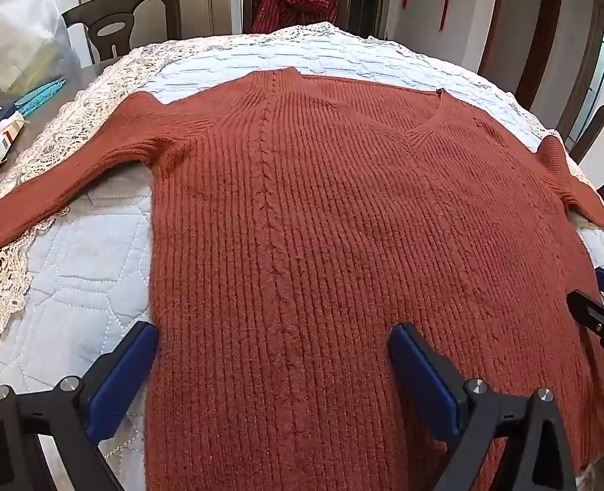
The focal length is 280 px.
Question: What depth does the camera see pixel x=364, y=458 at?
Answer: I'd estimate 3.1 inches.

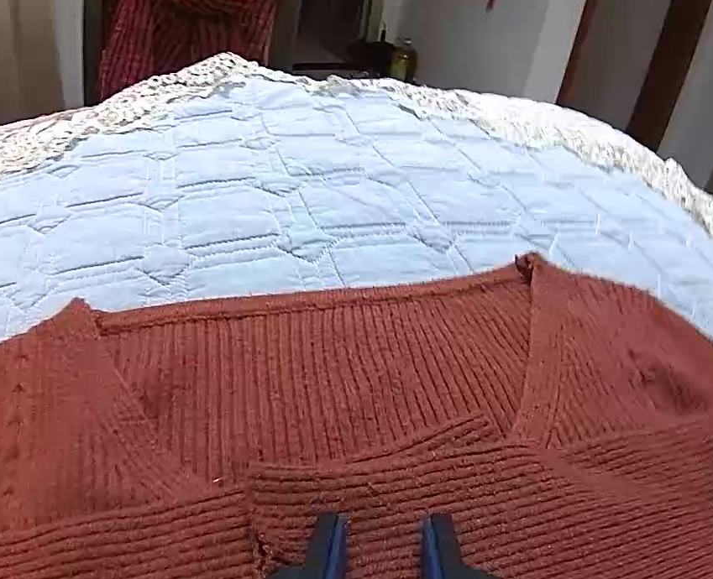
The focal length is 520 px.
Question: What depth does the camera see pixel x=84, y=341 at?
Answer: I'd estimate 6.3 inches.

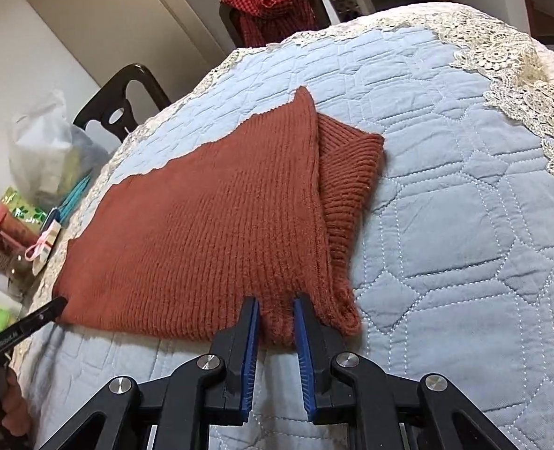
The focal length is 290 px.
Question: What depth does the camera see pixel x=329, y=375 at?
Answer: I'd estimate 2.9 inches.

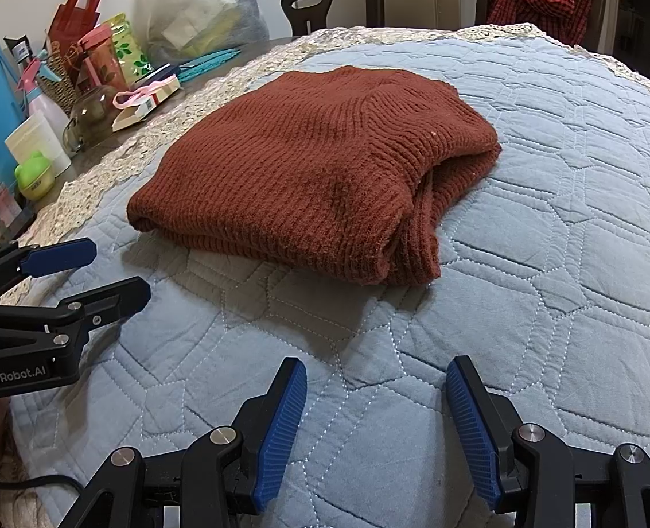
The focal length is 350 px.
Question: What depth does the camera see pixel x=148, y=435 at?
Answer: I'd estimate 4.7 inches.

